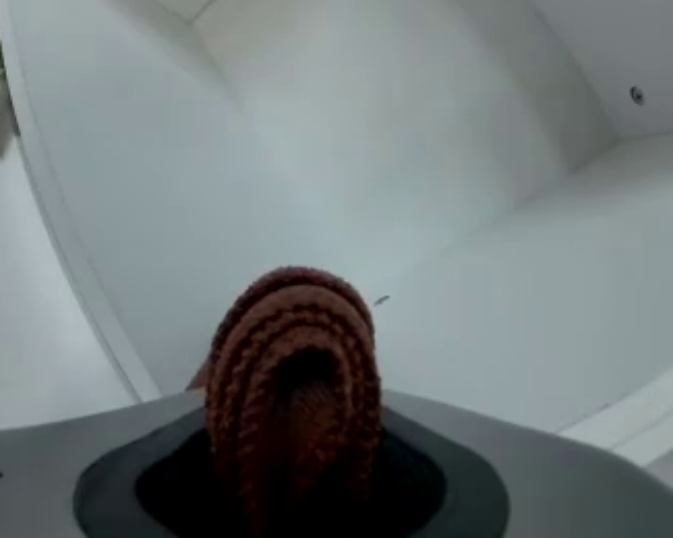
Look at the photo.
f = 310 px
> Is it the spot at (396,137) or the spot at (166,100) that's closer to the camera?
the spot at (166,100)
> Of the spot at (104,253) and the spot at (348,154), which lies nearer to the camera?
the spot at (104,253)
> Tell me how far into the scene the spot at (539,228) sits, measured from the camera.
around 21.4 cm
